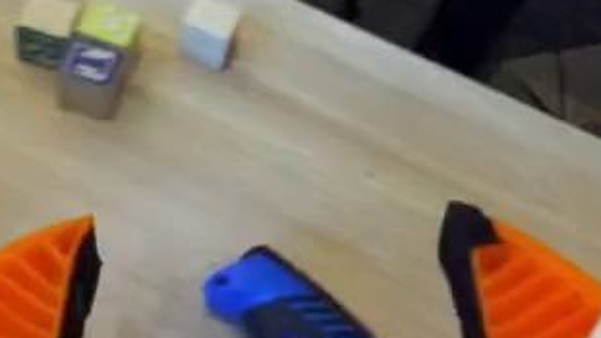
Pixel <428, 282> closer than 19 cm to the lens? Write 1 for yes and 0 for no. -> 0
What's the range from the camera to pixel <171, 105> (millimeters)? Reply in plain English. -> From the viewpoint of this photo, pixel <171, 105> is 433 mm away.
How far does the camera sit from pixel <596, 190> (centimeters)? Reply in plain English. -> The range from the camera to pixel <596, 190> is 48.3 cm.
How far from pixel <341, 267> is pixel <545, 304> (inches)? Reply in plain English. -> As the crow flies, pixel <545, 304> to pixel <341, 267> is 9.9 in.
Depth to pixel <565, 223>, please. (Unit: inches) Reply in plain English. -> Pixel <565, 223> lies at roughly 18.0 in from the camera.
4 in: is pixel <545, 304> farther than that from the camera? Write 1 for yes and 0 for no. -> 1
